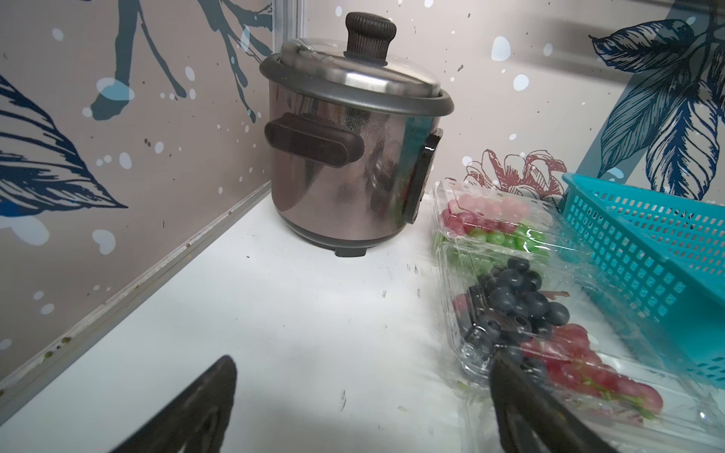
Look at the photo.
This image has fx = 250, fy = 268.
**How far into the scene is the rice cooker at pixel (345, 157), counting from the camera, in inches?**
Close to 7.8 inches.

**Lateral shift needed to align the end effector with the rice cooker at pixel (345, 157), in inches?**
That's 0.5 inches left.

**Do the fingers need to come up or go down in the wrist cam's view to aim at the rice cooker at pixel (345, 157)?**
Up.

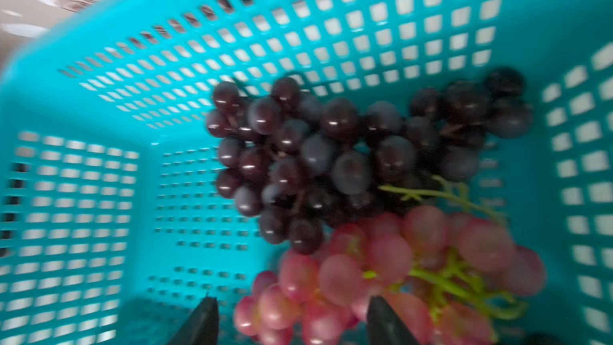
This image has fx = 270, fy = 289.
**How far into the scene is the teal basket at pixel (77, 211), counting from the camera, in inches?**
Close to 8.3 inches.

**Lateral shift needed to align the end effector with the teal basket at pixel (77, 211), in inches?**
That's 6.7 inches left.

